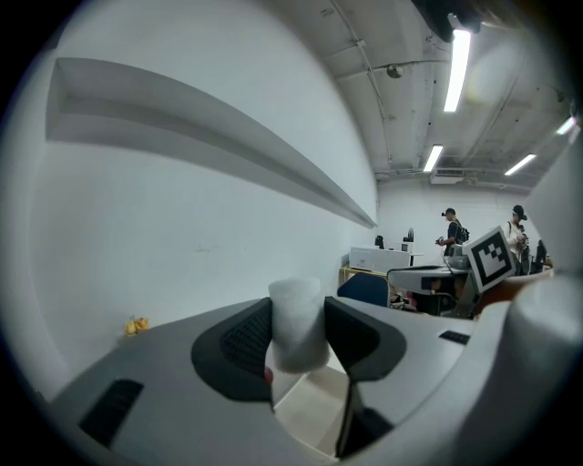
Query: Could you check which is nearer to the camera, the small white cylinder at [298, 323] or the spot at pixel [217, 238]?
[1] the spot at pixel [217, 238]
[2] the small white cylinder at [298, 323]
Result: 2
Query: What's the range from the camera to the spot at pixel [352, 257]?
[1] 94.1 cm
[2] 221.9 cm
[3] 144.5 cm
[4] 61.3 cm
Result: 3
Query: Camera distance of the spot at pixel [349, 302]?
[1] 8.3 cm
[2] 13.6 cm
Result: 1
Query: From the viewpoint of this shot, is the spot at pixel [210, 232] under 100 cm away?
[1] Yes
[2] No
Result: 1
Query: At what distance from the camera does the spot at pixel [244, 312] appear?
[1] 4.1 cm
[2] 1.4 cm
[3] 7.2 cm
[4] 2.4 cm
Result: 3
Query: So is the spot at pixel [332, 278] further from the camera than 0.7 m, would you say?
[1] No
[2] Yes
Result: 2
